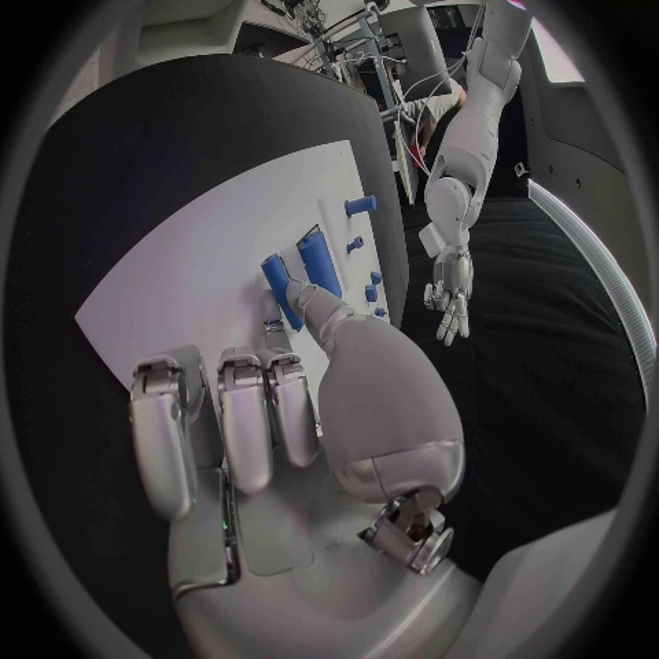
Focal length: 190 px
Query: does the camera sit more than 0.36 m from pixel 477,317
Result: yes
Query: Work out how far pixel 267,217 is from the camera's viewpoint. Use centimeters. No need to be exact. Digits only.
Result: 15
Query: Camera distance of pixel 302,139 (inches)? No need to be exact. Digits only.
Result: 7
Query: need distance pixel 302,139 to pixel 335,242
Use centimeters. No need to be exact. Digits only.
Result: 11
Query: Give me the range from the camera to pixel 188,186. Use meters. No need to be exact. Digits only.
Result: 0.09
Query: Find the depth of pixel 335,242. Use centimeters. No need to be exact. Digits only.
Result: 23
